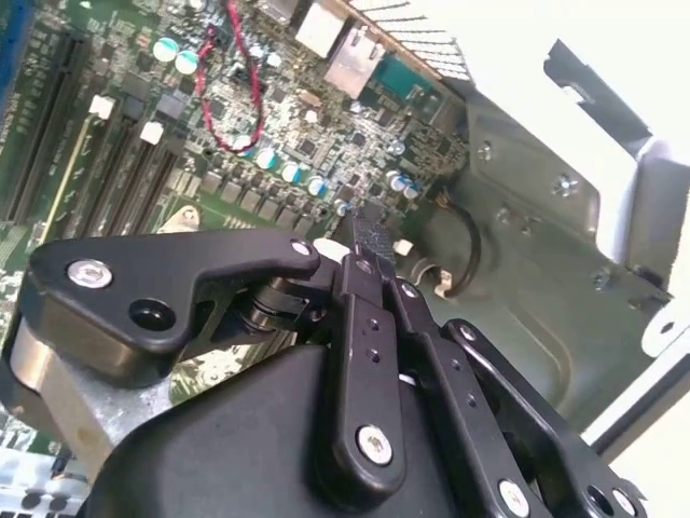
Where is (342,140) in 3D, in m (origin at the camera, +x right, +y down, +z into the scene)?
(-0.001, -0.060, 0.218)

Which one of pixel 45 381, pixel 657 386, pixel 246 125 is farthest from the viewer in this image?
pixel 246 125

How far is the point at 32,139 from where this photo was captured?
0.182 metres

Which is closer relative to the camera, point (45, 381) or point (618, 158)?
point (45, 381)

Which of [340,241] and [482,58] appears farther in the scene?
[340,241]

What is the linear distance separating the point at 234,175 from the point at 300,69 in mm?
59

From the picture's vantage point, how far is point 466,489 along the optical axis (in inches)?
2.70

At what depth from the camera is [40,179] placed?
0.192 meters

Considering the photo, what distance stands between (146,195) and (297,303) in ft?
0.440

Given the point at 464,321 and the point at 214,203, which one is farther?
the point at 214,203

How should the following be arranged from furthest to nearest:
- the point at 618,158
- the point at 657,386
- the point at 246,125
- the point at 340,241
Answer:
the point at 246,125 > the point at 340,241 > the point at 657,386 > the point at 618,158

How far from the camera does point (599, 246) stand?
0.111m

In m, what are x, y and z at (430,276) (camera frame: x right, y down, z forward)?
(0.047, 0.010, 0.233)

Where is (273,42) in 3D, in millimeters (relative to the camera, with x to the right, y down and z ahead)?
(-31, -96, 188)

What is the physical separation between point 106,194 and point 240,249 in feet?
0.460

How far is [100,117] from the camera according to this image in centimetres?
17.1

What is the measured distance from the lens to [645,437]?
0.126 meters

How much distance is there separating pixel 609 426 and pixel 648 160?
7.7cm

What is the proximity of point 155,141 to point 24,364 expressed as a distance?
133 mm

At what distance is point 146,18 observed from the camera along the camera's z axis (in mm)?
176

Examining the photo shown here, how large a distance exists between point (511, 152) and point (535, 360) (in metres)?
0.078

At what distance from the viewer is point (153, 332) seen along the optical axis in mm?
65

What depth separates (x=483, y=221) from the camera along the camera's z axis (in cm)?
21.1
